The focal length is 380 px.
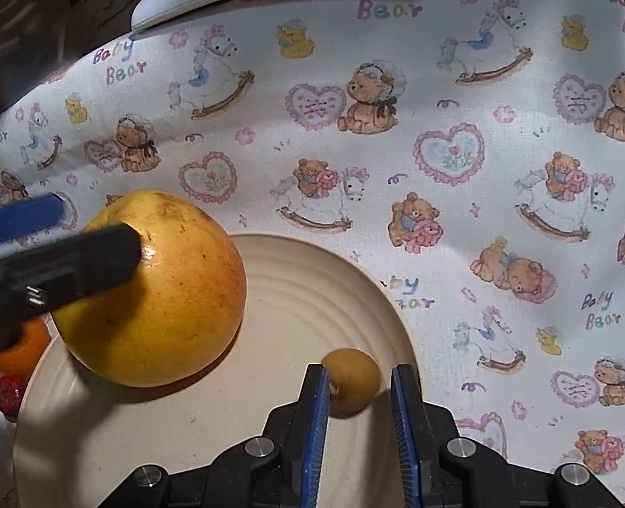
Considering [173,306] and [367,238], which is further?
[367,238]

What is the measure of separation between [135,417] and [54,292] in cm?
9.7

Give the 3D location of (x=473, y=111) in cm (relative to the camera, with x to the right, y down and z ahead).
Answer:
(7.6, -7.1, 16.0)

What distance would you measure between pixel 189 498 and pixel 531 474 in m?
0.07

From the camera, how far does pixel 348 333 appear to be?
155 mm

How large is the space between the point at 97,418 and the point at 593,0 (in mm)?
316

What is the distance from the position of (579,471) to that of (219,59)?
0.651 feet

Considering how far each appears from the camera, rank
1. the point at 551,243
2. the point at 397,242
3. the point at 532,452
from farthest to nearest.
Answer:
1. the point at 397,242
2. the point at 551,243
3. the point at 532,452

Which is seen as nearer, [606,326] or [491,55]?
[491,55]

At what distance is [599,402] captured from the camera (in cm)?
13.0

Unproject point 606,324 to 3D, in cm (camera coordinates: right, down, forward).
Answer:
(17.1, 3.9, 16.7)

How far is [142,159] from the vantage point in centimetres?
20.0

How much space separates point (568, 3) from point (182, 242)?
20.0 centimetres

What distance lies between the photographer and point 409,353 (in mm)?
126

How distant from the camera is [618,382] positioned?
137 mm

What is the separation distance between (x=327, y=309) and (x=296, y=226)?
66 millimetres

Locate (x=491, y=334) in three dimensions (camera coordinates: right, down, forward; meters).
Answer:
(0.086, 0.039, 0.164)

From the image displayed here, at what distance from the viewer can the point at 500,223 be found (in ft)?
0.58

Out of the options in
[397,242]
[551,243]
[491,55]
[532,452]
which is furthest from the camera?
[397,242]

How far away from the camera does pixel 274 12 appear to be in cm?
14.0

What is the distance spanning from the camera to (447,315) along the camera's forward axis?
168 millimetres

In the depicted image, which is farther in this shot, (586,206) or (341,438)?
(586,206)

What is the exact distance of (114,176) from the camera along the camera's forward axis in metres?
0.21
